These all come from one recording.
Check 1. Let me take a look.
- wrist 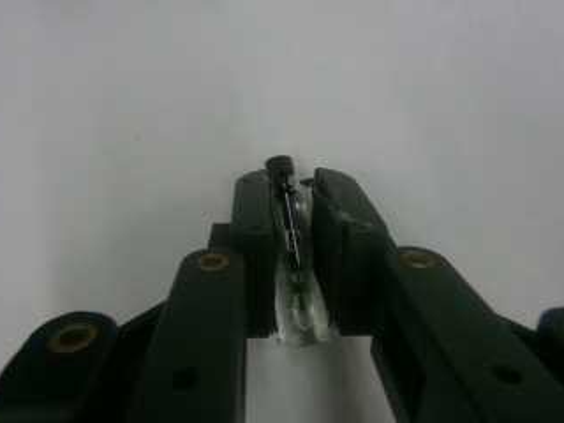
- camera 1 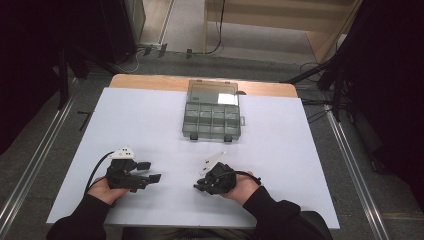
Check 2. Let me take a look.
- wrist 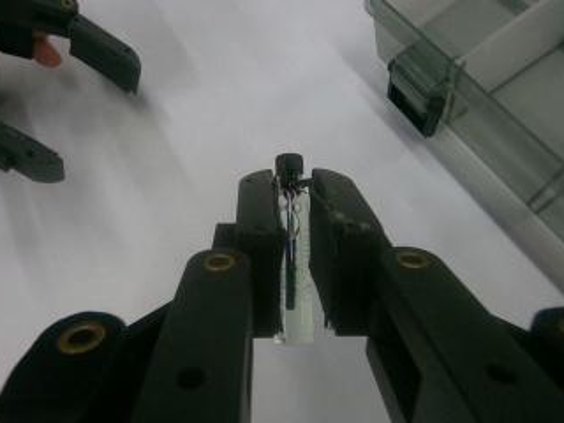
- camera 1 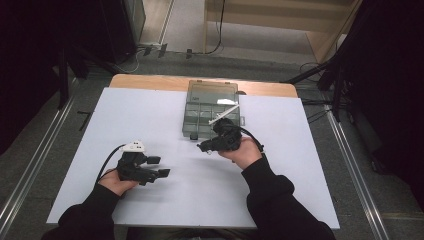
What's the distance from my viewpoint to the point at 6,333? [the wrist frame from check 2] About 20.6 cm.
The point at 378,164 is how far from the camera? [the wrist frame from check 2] Approximately 17.1 cm.
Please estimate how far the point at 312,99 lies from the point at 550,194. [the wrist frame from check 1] About 7.4 cm, straight-line.
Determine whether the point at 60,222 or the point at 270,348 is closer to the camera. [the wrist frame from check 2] The point at 270,348 is the nearer one.
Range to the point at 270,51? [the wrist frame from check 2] 20.5 cm, roughly.
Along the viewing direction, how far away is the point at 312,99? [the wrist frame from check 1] Close to 12.4 cm.
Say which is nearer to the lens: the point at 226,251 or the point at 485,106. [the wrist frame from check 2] The nearer one is the point at 226,251.
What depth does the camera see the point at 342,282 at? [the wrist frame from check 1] I'd estimate 7.8 cm.
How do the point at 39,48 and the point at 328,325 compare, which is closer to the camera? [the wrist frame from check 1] It looks like the point at 328,325 is nearer.
